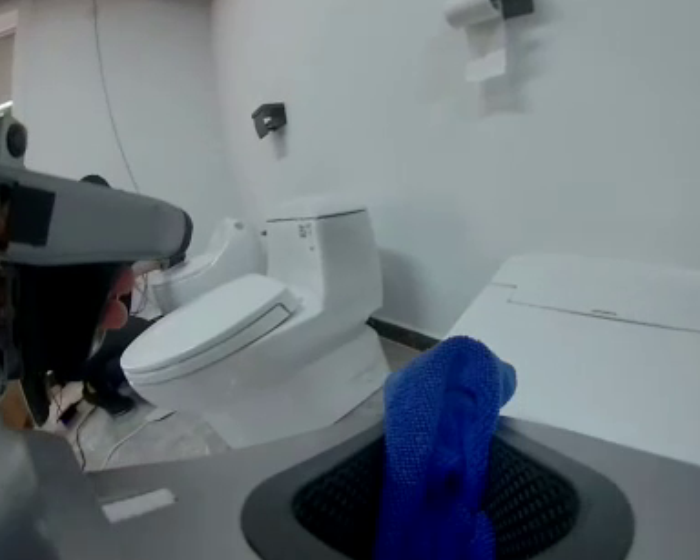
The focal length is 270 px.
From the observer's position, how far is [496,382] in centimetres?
8.1

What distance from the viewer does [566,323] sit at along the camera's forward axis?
0.262 metres

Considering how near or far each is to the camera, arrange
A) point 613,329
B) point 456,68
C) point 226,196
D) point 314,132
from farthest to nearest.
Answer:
point 226,196 → point 314,132 → point 456,68 → point 613,329

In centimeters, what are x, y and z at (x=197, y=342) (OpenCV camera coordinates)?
(-33.7, 13.2, 60.3)

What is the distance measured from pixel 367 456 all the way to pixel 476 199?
0.701m

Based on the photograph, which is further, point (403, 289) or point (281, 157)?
point (281, 157)

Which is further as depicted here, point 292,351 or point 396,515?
point 292,351

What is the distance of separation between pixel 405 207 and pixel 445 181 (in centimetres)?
18.2

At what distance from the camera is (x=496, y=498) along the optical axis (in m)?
0.068

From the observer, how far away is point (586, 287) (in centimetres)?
30.3

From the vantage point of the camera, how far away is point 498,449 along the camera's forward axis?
7.1 centimetres

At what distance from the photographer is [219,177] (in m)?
2.178

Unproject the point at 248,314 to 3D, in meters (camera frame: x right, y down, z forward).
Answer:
(-0.234, 0.078, 0.652)

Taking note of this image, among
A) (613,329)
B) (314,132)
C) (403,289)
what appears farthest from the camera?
(314,132)

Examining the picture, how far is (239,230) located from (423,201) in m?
1.142

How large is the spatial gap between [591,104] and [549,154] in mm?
139

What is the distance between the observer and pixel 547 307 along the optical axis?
30.2cm

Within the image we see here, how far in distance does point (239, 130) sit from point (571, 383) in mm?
2189

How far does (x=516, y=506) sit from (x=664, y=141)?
0.633m

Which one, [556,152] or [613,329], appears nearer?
[613,329]

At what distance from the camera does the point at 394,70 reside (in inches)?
27.50

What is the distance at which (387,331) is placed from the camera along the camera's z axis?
1.200 m

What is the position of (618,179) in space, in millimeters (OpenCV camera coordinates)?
(512, -207, 349)
